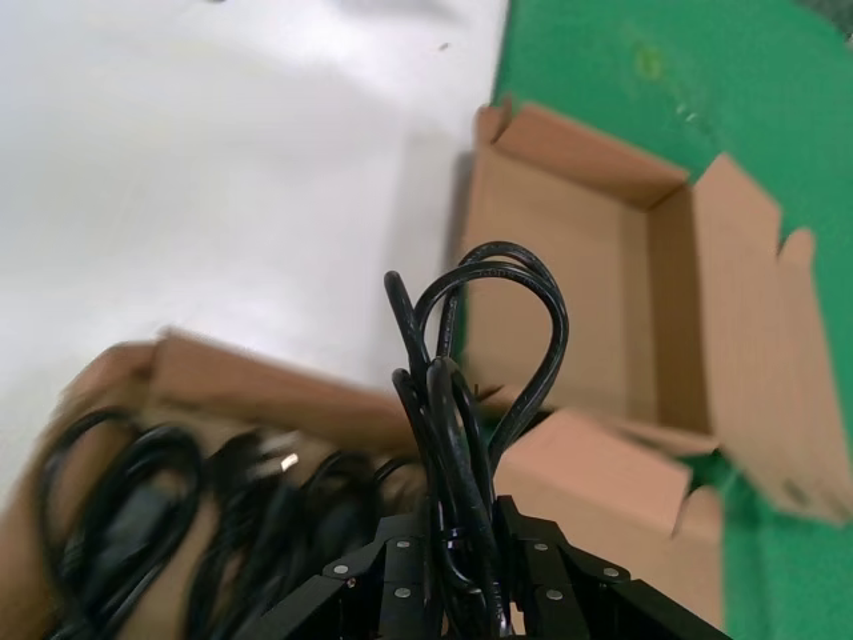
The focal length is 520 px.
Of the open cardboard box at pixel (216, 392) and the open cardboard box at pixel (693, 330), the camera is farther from the open cardboard box at pixel (693, 330).
